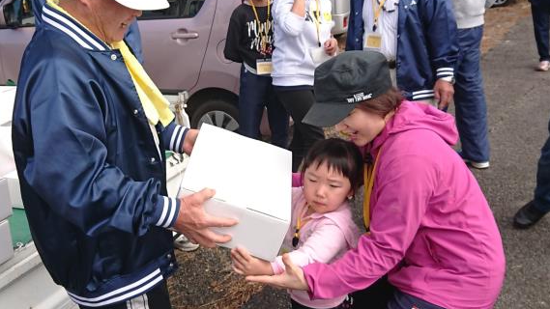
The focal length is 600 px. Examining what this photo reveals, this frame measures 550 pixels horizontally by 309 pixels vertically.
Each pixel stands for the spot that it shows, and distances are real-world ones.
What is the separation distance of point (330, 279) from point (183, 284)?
70.2 inches

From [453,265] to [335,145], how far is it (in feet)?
1.78

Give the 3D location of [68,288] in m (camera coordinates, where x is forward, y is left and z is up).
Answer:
(1.83, 0.63, -0.41)

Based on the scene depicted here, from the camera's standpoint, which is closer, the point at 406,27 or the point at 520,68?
the point at 406,27

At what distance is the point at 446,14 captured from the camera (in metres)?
3.49

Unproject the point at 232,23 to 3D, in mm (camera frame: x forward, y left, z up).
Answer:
(4304, 308, 944)

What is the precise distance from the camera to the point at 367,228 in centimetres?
209

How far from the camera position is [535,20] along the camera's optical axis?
25.8ft

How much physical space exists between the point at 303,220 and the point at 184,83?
3.21 meters

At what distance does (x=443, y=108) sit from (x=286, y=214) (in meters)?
2.21

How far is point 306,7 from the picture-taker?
411 centimetres

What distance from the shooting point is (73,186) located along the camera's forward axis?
5.00 feet

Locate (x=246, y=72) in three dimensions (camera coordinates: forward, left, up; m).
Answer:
(4.36, 0.21, 0.60)

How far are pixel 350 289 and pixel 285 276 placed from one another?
0.20 metres

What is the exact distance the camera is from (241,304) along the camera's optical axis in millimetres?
3221

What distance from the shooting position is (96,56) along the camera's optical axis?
1.64 metres

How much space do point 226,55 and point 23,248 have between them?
7.92 feet

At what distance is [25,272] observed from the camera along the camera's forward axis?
7.65ft

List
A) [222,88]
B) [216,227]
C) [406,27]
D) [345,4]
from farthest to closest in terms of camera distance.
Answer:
[345,4] → [222,88] → [406,27] → [216,227]

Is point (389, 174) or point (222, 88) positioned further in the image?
point (222, 88)

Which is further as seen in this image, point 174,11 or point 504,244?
point 174,11

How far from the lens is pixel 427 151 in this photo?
183 cm

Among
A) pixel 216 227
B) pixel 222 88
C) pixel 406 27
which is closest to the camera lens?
pixel 216 227
